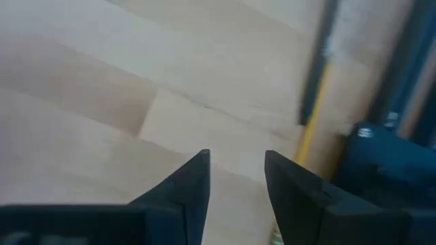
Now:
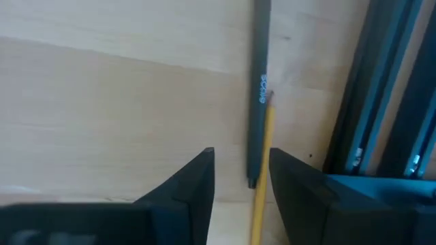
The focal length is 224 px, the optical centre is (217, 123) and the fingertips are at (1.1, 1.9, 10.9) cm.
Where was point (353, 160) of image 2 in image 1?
[387, 122]
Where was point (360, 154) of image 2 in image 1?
[395, 118]
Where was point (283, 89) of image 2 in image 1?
[339, 56]
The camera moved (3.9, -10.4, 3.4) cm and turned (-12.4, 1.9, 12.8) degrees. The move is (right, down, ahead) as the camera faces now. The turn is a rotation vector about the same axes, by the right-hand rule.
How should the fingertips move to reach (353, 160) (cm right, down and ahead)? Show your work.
Same point in image 1: (387, 122)
Lens distortion: small
Without the rotation = (387, 122) rotated by (12.4, -1.9, -12.8) degrees = (373, 36)
Parallax in y = 36 − 160 = -124 px
Pixels from centre = 36 − 123 = -87 px
Depth = (focal length × move down − pixels from centre × move ahead) / parallax = (224 × (-10.4) − (-87) × 3.4) / (-124) = (-2329.6 − (-295.8)) / (-124) = -2033.8 / (-124) = 16.4 cm
Right of the camera = (x − centre x) × depth / focal length = (353 − 217) × 16.4 / 224 = 10.0 cm
Down from the camera = (y − centre y) × depth / focal length = (160 − 123) × 16.4 / 224 = 2.7 cm
Offset = (right, down, depth) − fingertips = (10.0, 2.7, 16.4) − (1.1, 1.9, 10.9) = (8.9, 0.8, 5.5) cm
Would closing now pinch that exact spot? no
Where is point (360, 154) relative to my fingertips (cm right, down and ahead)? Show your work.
Same point in image 1: (395, 118)
Lens distortion: small
Without the rotation = (395, 118) rotated by (12.4, -1.9, -12.8) degrees = (380, 30)
Parallax in y = 30 − 154 = -124 px
Pixels from centre = 30 − 123 = -93 px
Depth = (focal length × move down − pixels from centre × move ahead) / parallax = (224 × (-10.4) − (-93) × 3.4) / (-124) = (-2329.6 − (-316.2)) / (-124) = -2013.4 / (-124) = 16.2 cm
Right of the camera = (x − centre x) × depth / focal length = (360 − 217) × 16.2 / 224 = 10.3 cm
Down from the camera = (y − centre y) × depth / focal length = (154 − 123) × 16.2 / 224 = 2.2 cm
Offset = (right, down, depth) − fingertips = (10.3, 2.2, 16.2) − (1.1, 1.9, 10.9) = (9.2, 0.3, 5.3) cm
Would closing now pinch that exact spot? no
